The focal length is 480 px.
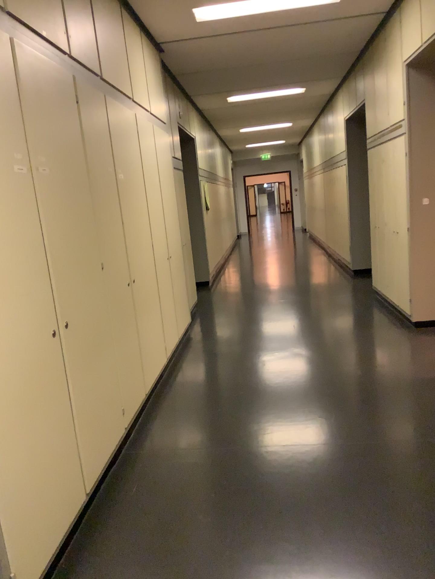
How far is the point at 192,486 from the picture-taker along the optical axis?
2.45 m

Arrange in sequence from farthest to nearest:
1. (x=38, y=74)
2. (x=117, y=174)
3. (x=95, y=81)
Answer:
(x=117, y=174), (x=95, y=81), (x=38, y=74)

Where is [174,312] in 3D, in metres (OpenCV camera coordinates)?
(-0.41, 0.29, 4.73)

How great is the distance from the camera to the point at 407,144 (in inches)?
167

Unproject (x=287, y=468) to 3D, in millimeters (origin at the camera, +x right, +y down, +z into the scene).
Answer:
(373, 971, 2512)

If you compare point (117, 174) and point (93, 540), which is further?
point (117, 174)

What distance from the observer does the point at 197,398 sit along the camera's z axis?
3527mm

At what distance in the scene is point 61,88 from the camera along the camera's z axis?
2328 millimetres

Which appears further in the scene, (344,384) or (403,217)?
(403,217)

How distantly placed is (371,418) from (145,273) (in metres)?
1.84

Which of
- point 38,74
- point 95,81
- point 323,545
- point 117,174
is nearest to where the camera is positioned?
point 323,545

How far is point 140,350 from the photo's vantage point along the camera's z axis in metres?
3.34

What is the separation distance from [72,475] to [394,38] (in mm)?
4481

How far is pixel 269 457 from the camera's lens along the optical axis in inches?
104

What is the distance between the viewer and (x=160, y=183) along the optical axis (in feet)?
14.7

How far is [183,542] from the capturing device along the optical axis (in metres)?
2.06

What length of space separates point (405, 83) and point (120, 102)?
2523 mm

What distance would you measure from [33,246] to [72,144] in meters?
0.75

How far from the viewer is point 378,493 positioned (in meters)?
2.24

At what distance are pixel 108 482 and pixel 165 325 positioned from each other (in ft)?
5.99

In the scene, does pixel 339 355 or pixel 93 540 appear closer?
pixel 93 540

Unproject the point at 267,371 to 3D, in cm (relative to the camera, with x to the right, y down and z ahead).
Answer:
(42, 72, 391)

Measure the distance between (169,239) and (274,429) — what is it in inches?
91.2
